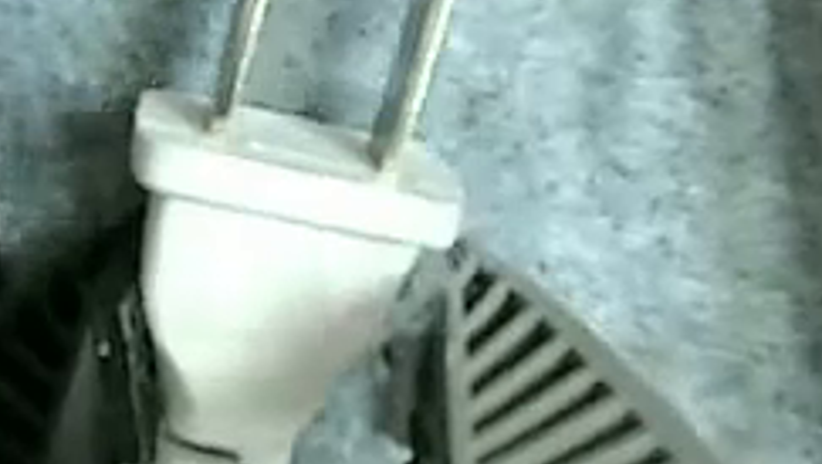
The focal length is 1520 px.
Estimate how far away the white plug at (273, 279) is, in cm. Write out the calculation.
True size ≈ 2.0 cm
Edges: (144, 280), (405, 278)
Size in the image = √((405 − 144)² + (280 − 278)²) = 261 px
Distance from the camera = focal length × true size / size in the image = 1520 × 2.0 / 261 = 11.6 cm
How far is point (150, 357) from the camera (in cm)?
12.0
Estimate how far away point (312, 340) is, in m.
0.117
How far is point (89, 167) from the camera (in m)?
0.137
